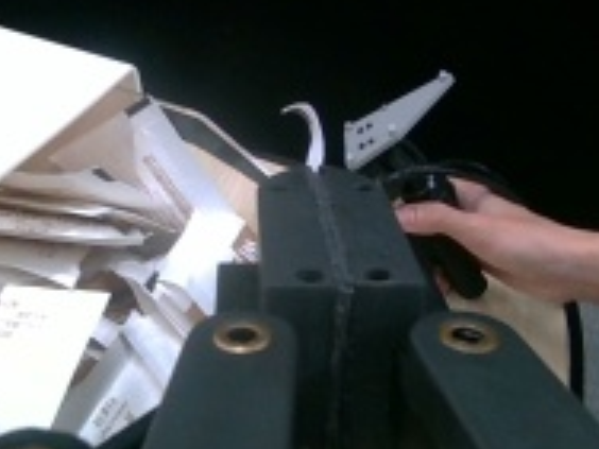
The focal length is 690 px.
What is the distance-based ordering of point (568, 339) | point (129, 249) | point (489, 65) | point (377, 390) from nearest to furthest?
point (377, 390), point (129, 249), point (568, 339), point (489, 65)

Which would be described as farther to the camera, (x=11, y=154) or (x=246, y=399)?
(x=11, y=154)

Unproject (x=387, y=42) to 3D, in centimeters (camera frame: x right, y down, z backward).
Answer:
(10.0, -21.1, -80.1)

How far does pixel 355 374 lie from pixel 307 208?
1.18 inches

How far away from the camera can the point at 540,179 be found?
78.7 centimetres

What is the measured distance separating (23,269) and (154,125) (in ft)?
0.207

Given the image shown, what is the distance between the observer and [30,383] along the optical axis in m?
0.154

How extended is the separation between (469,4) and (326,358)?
719 millimetres

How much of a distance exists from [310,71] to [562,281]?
1.599 feet

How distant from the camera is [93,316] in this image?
0.168 meters

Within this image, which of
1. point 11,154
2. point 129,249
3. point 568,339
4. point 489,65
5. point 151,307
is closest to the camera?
point 11,154

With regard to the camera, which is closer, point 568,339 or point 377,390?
point 377,390

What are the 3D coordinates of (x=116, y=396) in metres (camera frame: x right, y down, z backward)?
(-0.046, 0.043, -0.171)

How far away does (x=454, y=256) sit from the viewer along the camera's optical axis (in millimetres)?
503

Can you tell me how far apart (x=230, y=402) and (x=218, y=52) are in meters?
0.910

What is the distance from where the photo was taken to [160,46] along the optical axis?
3.228ft

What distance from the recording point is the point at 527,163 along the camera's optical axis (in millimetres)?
786

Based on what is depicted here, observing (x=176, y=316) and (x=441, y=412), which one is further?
(x=176, y=316)

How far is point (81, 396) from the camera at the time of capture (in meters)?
0.165

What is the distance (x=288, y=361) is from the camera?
0.070m

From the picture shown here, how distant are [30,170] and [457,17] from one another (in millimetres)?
632

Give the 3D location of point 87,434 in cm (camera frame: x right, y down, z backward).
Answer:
(-5.0, 4.9, -16.1)

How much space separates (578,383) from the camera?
0.548 m
